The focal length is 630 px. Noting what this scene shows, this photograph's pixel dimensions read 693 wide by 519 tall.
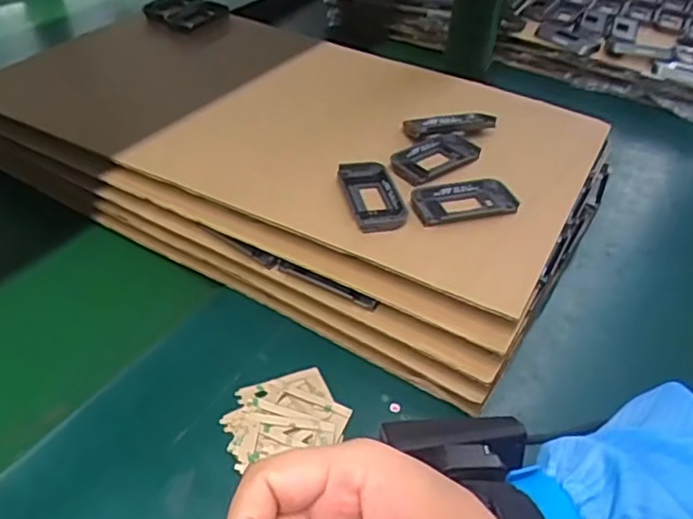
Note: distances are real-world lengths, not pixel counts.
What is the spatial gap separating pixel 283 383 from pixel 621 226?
351 millimetres

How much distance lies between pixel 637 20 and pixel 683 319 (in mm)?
448

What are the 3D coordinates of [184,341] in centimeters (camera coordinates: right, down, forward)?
(-10.7, 5.5, 41.8)

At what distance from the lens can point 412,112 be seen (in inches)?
21.83

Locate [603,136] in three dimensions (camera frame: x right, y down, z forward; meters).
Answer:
(0.237, -0.113, 0.587)

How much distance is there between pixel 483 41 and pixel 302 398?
51.1 centimetres

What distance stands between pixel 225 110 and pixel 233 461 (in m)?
0.317

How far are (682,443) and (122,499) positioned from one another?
0.282 meters

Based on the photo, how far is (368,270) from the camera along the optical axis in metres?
0.419

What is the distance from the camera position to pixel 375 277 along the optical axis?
416 millimetres

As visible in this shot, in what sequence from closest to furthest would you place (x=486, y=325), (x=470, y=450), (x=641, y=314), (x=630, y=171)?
(x=470, y=450)
(x=486, y=325)
(x=641, y=314)
(x=630, y=171)

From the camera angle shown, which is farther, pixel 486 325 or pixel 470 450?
pixel 486 325

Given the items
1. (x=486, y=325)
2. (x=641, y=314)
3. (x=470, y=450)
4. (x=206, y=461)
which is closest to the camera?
(x=470, y=450)

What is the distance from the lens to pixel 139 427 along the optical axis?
367 mm

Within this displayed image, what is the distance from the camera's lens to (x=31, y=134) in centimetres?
52.3

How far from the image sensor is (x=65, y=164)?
1.680 ft

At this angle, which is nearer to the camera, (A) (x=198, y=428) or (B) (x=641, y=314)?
(A) (x=198, y=428)

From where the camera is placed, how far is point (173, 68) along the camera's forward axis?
0.659 metres

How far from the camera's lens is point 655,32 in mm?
776

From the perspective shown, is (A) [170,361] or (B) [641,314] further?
(B) [641,314]

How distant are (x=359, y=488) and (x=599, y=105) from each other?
24.78 inches

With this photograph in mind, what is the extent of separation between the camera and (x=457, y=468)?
28.8 cm

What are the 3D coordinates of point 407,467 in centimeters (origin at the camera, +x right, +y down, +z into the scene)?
(2.5, 8.7, 26.3)
